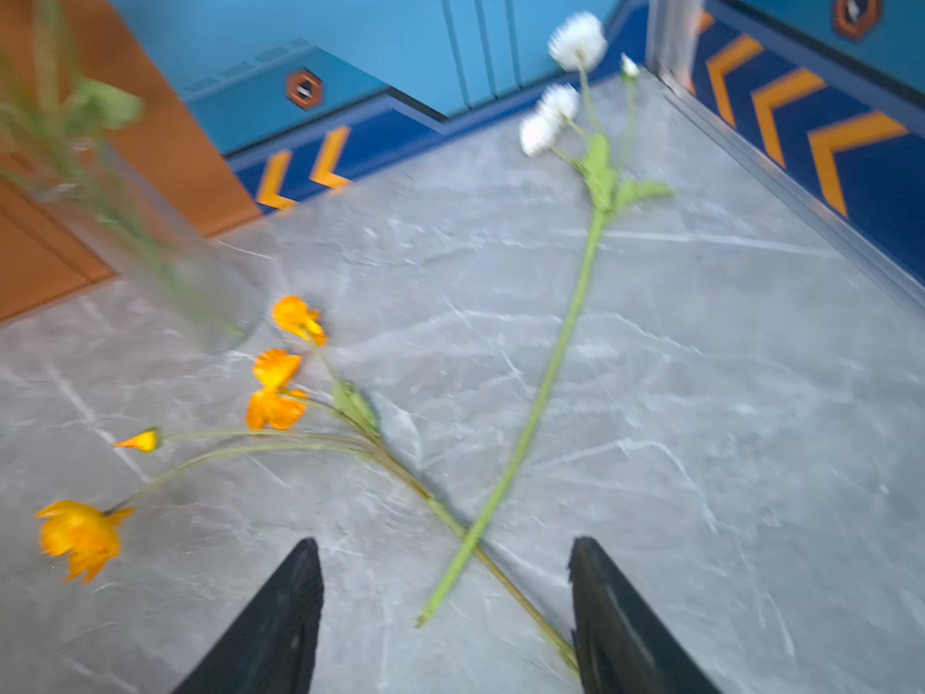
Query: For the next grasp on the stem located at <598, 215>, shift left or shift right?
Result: right
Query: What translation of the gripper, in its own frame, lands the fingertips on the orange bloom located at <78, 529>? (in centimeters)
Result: 21.8 centimetres to the left, 13.8 centimetres down and 11.7 centimetres forward
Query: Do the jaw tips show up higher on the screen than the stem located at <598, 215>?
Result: no
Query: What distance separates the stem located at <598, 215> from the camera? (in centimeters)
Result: 42.0 centimetres
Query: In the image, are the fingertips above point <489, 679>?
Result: yes
